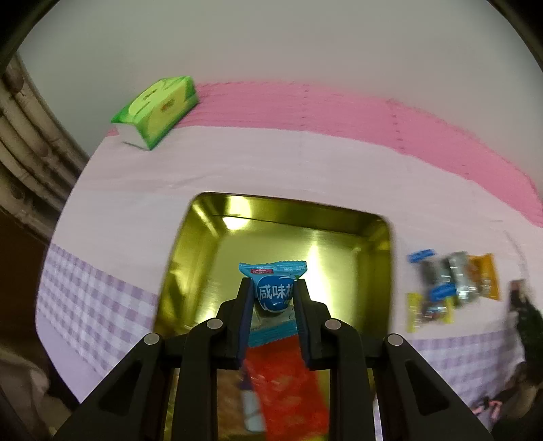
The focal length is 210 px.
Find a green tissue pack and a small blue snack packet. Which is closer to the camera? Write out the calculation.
Green tissue pack: pixel (158, 110), depth ≈ 24.4 cm
Small blue snack packet: pixel (272, 291), depth ≈ 12.3 cm
Comparison: 12.3 < 24.4
Answer: small blue snack packet
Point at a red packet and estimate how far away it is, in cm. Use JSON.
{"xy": [288, 383], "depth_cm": 12.7}
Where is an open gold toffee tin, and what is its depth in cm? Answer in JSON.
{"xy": [204, 217], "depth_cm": 19.4}
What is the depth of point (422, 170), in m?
0.23
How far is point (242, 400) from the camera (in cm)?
12.7
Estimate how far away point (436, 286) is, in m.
0.15
